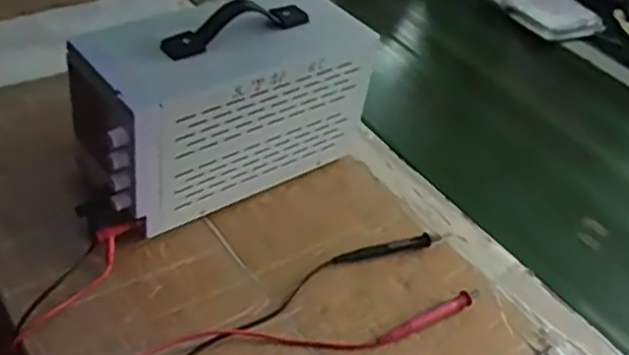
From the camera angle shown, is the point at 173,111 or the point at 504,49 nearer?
the point at 173,111

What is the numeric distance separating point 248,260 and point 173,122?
0.522 ft

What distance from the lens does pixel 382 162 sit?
2.553 ft

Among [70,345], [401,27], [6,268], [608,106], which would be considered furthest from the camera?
[401,27]

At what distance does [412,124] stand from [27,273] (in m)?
0.95

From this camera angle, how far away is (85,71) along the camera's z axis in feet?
2.00

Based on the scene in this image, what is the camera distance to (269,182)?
0.71 m

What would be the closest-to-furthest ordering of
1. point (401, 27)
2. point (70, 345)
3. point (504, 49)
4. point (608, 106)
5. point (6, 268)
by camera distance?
point (70, 345) → point (6, 268) → point (608, 106) → point (504, 49) → point (401, 27)

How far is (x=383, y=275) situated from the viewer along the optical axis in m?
0.66

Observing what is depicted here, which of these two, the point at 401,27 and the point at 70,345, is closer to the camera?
the point at 70,345

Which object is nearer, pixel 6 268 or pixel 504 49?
pixel 6 268

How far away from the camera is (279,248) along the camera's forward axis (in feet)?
2.17

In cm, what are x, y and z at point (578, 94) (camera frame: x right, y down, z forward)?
(38.8, -12.2, 108.6)

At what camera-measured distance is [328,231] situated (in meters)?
0.68

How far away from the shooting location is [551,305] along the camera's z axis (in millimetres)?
674

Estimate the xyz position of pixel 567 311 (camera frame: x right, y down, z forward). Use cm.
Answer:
(23.4, 12.4, 67.7)

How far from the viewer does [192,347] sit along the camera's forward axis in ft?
1.82

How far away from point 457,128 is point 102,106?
2.595 ft

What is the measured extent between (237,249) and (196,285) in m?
0.06

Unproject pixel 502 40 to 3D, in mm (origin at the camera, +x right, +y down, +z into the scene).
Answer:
(310, -226, 1213)

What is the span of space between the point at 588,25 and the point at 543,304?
0.60 meters

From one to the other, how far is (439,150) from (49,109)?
28.98 inches

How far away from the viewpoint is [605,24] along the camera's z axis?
111.8cm
